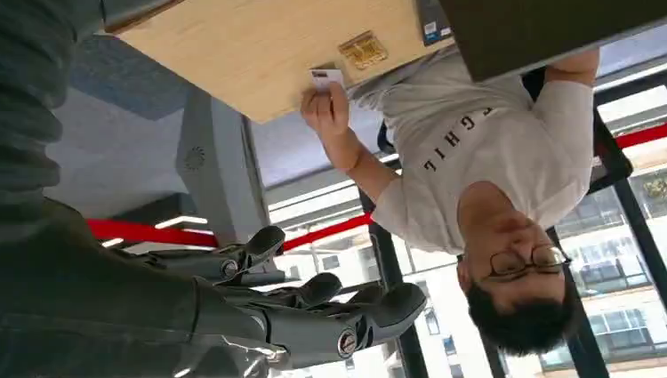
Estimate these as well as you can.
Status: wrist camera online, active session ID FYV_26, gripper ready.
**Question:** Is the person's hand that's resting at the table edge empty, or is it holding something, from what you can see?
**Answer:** It is holding a small white card.

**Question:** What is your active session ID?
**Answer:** FYV_26

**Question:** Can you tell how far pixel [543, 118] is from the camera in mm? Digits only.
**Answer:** 848

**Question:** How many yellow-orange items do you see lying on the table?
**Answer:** I see one yellow-orange item on the table.

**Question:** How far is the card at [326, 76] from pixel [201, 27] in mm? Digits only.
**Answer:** 234

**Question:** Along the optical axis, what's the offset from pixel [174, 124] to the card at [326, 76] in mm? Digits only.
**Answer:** -1611

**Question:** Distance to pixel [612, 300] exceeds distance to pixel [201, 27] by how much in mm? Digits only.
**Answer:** 2646

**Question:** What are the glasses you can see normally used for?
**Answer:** Helping someone see clearly

